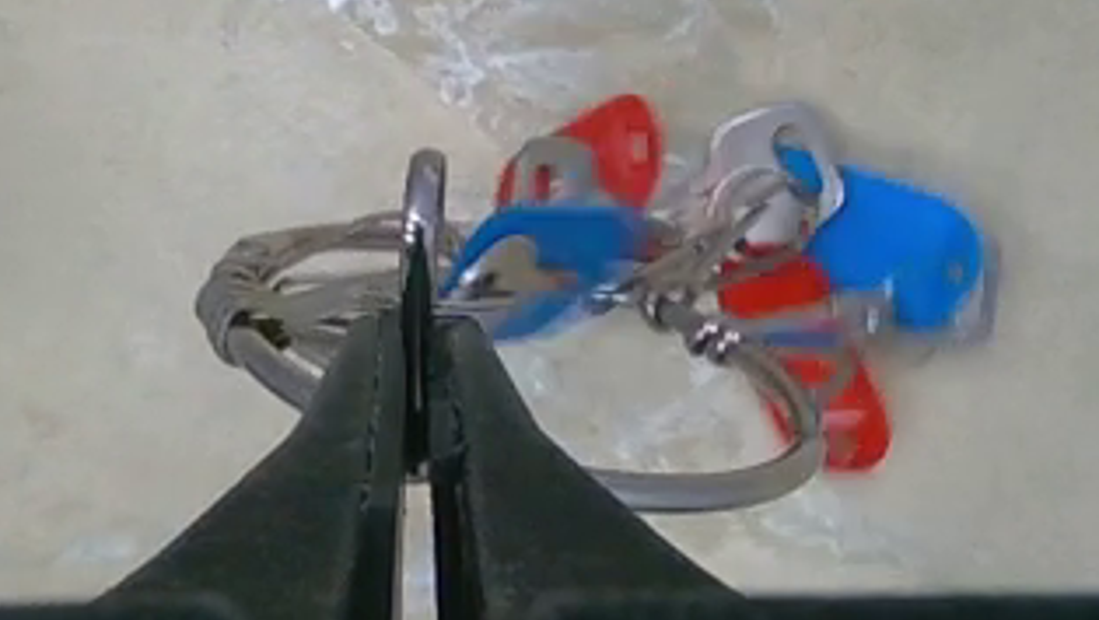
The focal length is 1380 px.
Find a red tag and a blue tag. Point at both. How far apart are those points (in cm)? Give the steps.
Red tag: pixel (624, 134), depth ≈ 25.4 cm
Blue tag: pixel (554, 250), depth ≈ 25.4 cm
Gap across the image ≈ 2.5 cm
Depth gap = 25.4 − 25.4 = 0.0 cm
Total distance = √(gap across the image² + depth gap²) = √(2.5² + 0.0²) = 2.5 cm
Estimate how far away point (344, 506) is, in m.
0.090
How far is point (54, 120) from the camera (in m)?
0.284
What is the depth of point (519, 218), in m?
0.252
